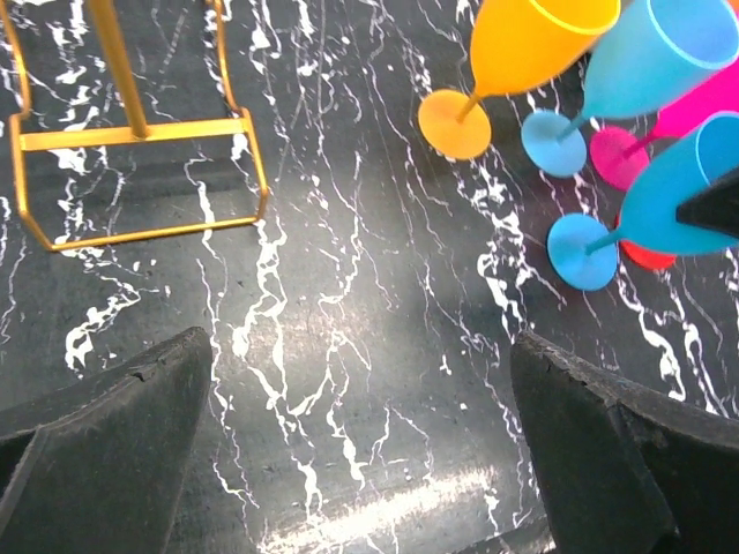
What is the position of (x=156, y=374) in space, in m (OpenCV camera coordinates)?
(-0.048, 0.022, 0.111)

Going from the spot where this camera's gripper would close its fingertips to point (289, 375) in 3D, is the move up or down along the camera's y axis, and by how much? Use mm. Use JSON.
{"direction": "down", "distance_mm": 53}

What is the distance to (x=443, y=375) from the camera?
397 millimetres

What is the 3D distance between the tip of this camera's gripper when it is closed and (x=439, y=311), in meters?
0.270

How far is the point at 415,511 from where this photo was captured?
359 mm

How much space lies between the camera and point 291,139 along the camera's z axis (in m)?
0.422

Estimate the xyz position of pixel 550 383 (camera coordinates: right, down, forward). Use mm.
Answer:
(42, 25, 116)

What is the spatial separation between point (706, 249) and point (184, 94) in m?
0.407

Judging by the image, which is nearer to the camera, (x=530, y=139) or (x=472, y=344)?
(x=472, y=344)

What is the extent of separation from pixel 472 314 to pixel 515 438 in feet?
0.343

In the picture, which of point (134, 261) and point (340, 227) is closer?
point (134, 261)

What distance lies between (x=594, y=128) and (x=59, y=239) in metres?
0.506

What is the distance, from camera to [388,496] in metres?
0.357

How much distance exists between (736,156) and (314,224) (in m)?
0.313

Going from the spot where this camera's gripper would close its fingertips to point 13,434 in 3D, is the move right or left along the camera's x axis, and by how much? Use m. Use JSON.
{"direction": "left", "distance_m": 0.050}

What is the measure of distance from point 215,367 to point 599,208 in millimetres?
390

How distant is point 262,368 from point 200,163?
0.555 feet

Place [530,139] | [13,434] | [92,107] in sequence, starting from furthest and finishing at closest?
[530,139] > [92,107] > [13,434]

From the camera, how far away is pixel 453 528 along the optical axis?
363 mm

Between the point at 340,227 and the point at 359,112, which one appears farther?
the point at 359,112

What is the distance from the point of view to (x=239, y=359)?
1.172 feet

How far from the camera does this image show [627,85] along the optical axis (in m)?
0.378

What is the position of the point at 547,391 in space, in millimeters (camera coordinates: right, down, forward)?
(42, 27, 118)

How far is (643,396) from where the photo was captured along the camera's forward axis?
0.092 m

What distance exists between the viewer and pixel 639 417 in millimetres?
80

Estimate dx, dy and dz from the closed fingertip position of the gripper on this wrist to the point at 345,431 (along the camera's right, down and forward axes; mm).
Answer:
(-14, 93, 213)

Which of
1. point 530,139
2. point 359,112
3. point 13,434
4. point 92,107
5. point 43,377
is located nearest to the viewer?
point 13,434
